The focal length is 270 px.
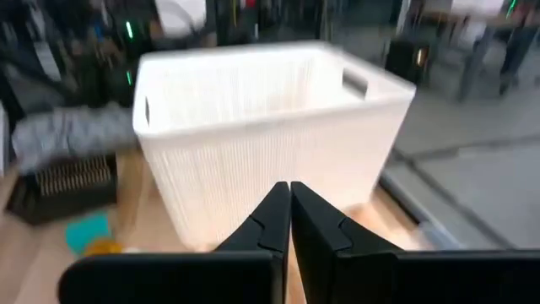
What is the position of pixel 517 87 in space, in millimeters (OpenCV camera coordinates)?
(3099, -787, 3376)

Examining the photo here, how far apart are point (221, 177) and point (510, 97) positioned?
405.8 cm

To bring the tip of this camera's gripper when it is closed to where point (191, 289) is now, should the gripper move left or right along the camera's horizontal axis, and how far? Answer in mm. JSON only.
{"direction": "left", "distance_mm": 21}

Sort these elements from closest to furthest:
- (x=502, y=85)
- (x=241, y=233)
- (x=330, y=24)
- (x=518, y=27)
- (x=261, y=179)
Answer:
(x=241, y=233) → (x=261, y=179) → (x=518, y=27) → (x=502, y=85) → (x=330, y=24)

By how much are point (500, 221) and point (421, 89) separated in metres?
2.12

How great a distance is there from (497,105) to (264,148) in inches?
143.56

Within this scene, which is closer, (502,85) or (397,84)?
(397,84)

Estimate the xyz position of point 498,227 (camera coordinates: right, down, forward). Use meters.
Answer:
(1.340, 0.448, 1.582)

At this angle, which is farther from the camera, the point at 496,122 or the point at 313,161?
the point at 496,122

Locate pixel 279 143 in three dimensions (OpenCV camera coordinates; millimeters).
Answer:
(13, -8, 336)

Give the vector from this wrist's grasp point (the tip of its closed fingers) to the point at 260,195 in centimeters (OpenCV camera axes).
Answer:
(-2.2, 4.3, 27.2)

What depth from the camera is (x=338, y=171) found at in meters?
0.41

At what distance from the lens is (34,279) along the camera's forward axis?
38.1cm

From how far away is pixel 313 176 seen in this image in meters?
0.40

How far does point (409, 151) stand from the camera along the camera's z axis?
2.23 meters

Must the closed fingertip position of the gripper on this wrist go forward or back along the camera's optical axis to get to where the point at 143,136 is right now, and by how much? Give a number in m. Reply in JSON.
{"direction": "forward", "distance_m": 0.166}

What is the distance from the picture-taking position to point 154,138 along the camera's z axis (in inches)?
10.85

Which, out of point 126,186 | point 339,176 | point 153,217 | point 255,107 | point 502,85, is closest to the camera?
point 339,176

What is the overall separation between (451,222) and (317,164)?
1.65 metres

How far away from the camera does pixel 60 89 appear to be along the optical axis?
0.61 m

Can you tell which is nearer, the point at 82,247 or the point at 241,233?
the point at 241,233

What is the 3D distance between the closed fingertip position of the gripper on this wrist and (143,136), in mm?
218

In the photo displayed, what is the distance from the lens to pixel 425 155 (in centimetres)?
217.4

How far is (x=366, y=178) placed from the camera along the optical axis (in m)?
0.45

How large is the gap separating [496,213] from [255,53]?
6.266 feet

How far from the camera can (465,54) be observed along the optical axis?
2.79 m

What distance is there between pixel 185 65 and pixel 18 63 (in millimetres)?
361
